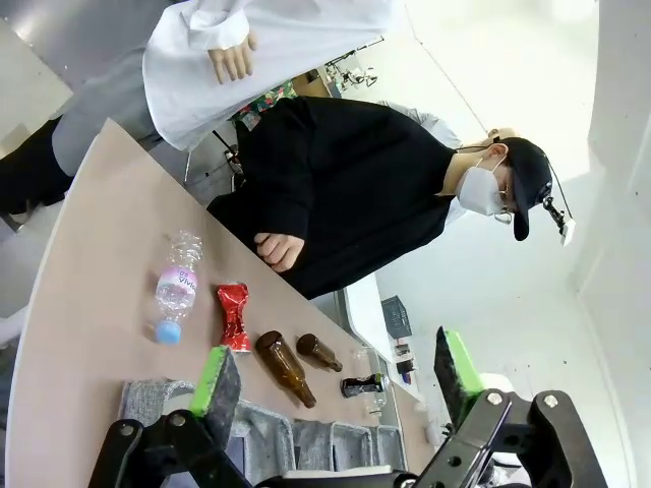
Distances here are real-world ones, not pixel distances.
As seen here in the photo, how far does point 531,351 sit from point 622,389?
3.259ft

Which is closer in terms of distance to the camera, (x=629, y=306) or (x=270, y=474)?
(x=270, y=474)

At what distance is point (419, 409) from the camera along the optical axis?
2.419 m

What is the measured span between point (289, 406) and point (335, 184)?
0.487 metres

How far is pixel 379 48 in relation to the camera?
5.090m

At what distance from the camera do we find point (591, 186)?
199.6 cm

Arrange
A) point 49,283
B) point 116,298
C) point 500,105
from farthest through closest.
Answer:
point 500,105 > point 116,298 > point 49,283

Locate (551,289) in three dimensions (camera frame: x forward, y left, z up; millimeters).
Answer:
(3100, -2185, -384)

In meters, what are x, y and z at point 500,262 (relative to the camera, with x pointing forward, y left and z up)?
(2.693, -1.380, -0.105)

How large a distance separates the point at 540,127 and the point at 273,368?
4123mm

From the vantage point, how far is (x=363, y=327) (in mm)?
1488

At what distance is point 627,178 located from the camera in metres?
1.648

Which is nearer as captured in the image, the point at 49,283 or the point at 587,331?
the point at 49,283

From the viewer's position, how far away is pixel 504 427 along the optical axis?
0.275 feet

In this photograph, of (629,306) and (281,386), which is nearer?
(281,386)

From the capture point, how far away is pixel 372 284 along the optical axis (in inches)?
76.17

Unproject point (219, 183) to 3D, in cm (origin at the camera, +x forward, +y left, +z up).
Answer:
(220.5, 66.5, 41.1)

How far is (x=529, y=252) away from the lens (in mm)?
2593

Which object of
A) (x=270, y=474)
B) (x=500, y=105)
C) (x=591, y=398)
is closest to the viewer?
(x=270, y=474)

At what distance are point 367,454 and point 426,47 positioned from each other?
18.217ft

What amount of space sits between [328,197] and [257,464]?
1.866 ft

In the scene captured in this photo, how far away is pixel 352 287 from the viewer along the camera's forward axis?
1524mm

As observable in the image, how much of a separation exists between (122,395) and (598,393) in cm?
362.0
